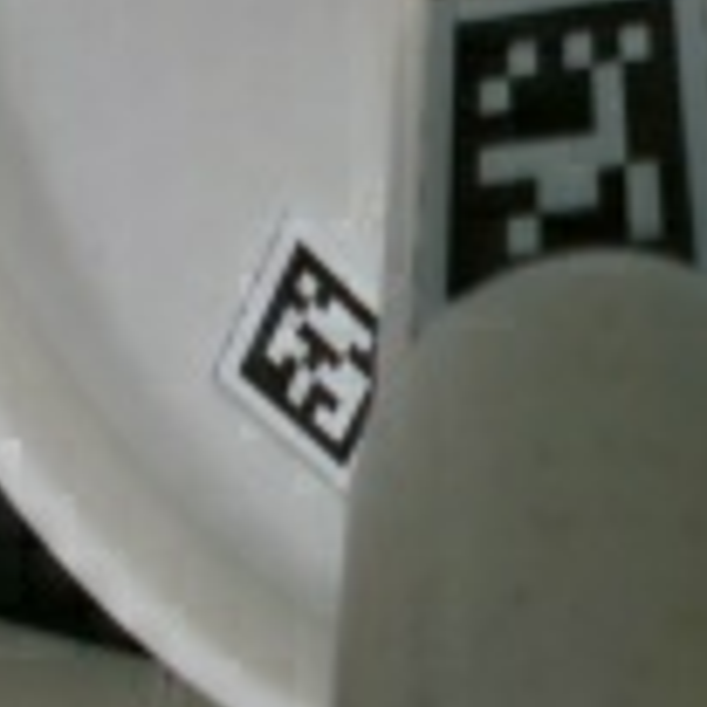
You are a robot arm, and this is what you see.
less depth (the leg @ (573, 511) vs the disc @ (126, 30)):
The leg.
